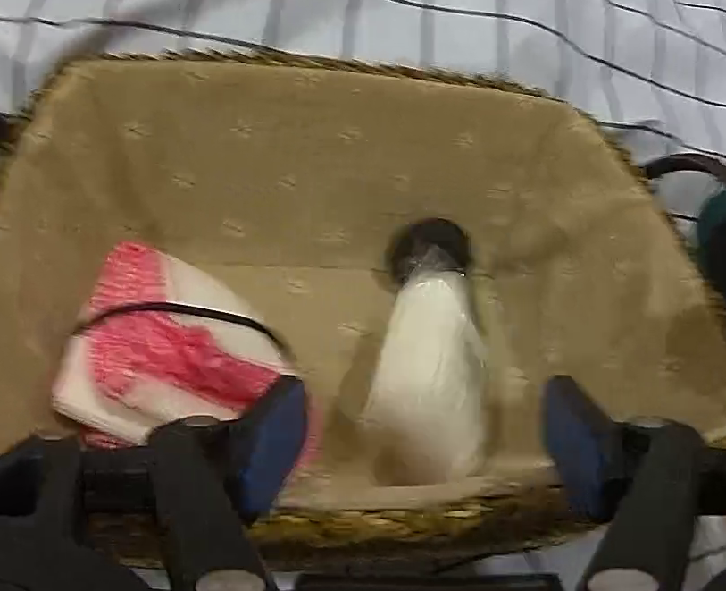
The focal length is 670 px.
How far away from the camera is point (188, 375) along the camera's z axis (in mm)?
193

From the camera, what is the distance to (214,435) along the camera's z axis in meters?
0.107

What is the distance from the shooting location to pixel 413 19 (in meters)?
0.278

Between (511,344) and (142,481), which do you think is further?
(511,344)

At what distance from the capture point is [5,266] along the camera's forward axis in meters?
0.175

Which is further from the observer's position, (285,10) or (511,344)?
(511,344)

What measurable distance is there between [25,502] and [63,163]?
0.164m

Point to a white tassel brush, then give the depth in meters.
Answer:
(426, 377), 0.236 meters

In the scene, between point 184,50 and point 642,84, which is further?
point 642,84

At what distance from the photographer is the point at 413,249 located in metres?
0.288

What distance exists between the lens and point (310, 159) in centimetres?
27.6

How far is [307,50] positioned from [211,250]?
97mm

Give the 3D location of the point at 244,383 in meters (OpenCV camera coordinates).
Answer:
(-0.036, 0.026, 0.197)

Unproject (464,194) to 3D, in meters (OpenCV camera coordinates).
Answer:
(0.046, -0.045, 0.296)

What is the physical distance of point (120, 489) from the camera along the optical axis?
0.291 feet

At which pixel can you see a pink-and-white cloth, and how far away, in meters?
(155, 340), 0.195 meters

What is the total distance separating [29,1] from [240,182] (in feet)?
0.399

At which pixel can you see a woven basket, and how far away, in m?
(262,154), 0.271 m

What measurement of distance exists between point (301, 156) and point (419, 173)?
0.172ft

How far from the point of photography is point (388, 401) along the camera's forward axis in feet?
0.764
